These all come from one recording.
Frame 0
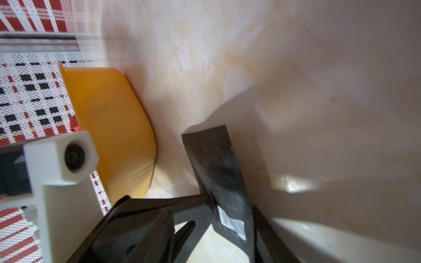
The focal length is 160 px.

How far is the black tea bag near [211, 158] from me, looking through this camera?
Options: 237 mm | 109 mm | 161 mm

109 mm

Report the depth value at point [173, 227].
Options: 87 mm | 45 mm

87 mm

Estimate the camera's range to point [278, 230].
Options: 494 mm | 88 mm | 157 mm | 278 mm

88 mm

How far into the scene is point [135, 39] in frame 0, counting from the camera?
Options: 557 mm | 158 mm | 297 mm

158 mm

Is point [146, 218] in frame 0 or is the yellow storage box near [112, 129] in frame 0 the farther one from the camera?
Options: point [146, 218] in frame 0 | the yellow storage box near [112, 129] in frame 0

the yellow storage box near [112, 129] in frame 0

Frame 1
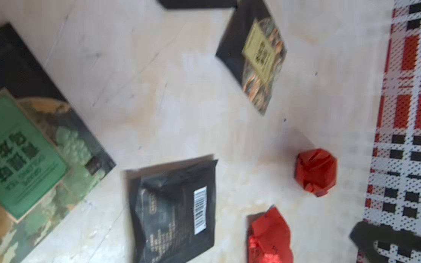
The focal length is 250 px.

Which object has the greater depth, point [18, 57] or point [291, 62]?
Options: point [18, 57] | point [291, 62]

point [291, 62]

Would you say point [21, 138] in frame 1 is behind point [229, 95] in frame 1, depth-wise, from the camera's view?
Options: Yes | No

No

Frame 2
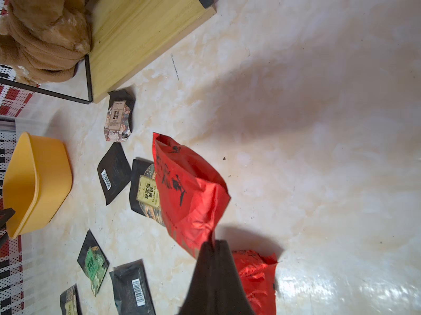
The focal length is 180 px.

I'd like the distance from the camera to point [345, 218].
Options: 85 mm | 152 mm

152 mm

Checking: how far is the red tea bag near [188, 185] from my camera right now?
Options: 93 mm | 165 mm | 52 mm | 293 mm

93 mm

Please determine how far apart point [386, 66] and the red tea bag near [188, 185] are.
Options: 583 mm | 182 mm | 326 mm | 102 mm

182 mm

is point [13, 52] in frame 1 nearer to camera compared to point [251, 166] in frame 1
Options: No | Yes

Yes

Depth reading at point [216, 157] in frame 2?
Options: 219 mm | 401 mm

219 mm

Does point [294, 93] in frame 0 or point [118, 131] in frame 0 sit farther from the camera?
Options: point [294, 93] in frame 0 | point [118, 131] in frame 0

point [118, 131] in frame 0

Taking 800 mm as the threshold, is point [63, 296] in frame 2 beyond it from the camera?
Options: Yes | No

No

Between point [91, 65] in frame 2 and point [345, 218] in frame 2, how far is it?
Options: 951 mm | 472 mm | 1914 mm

472 mm

